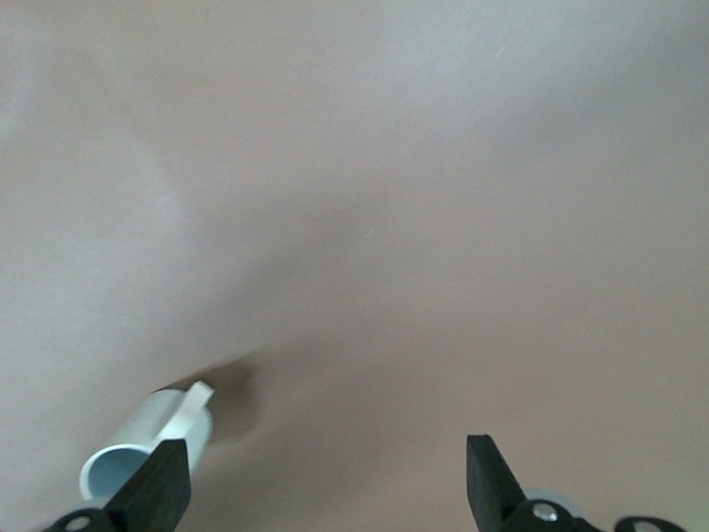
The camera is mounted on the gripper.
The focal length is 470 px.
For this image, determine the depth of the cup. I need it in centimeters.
Approximately 37.4cm

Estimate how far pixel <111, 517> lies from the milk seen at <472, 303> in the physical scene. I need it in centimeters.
Milk not visible

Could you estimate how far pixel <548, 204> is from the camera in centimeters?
Approximately 42.1cm

